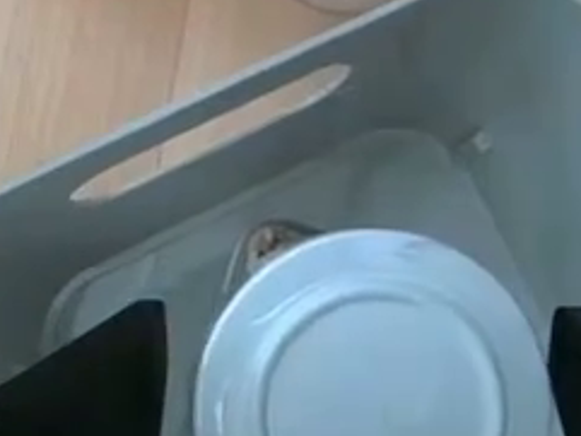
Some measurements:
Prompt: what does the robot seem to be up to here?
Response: it seems to be picking up or putting down a dish in a grey bin.

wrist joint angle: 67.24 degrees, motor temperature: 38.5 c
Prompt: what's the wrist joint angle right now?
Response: the wrist joint angle is 67.24 degrees.

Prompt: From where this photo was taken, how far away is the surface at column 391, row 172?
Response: 0.211 meters

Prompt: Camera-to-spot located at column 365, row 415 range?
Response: 0.093 meters

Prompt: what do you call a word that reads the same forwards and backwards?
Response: a palindrome

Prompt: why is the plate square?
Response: the plate isn't square, it's round.

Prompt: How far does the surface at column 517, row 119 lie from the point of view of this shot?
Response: 0.170 meters

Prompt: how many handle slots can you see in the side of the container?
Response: just one

